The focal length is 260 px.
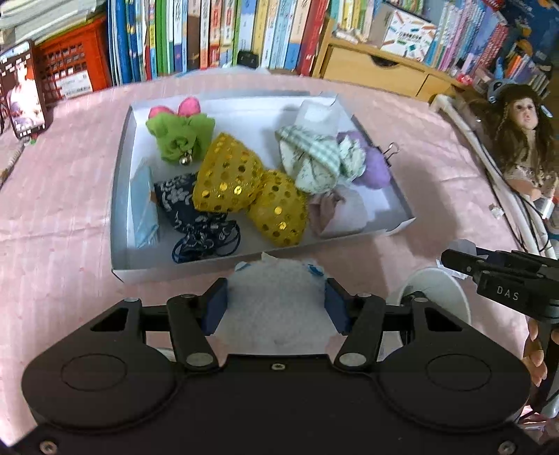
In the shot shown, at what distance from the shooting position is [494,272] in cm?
16.2

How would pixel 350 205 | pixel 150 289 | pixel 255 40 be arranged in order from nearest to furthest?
1. pixel 150 289
2. pixel 350 205
3. pixel 255 40

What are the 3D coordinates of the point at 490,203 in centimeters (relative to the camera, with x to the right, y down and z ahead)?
(38.3, -3.1, 35.5)

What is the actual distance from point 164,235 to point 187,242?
1.41 inches

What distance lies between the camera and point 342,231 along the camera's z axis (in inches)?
9.53

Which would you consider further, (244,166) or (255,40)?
(255,40)

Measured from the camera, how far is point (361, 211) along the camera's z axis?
244 millimetres

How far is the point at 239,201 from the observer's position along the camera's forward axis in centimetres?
21.2

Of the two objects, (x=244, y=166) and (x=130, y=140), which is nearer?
(x=244, y=166)

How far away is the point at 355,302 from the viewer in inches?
3.98

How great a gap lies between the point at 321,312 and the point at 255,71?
441mm

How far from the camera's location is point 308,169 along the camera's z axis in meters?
0.24

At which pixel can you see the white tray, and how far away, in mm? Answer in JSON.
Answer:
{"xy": [118, 195], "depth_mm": 216}

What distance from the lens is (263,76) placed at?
0.40 meters

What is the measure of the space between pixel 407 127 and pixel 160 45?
1.479ft

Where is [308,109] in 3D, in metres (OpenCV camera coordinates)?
(0.036, -0.127, 0.280)

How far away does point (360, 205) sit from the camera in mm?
246

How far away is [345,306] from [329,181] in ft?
0.48
